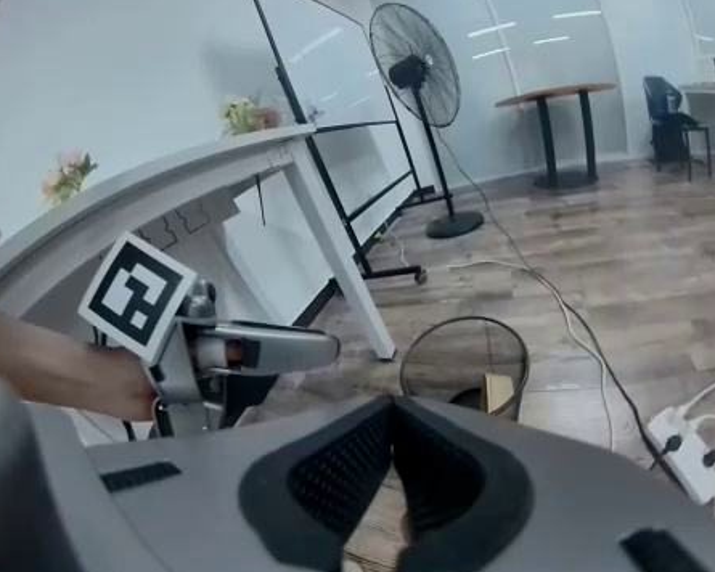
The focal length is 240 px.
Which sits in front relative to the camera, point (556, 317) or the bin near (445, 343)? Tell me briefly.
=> The nearer one is the bin near (445, 343).
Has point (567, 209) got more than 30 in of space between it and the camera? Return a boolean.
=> True
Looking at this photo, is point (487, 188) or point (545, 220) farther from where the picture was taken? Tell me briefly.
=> Point (487, 188) is the more distant one.
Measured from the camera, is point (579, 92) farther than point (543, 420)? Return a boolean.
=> True
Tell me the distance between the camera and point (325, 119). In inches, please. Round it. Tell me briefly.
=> Somewhere near 41 in.
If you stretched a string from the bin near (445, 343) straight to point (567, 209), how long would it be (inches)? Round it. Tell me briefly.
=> Approximately 54 in.
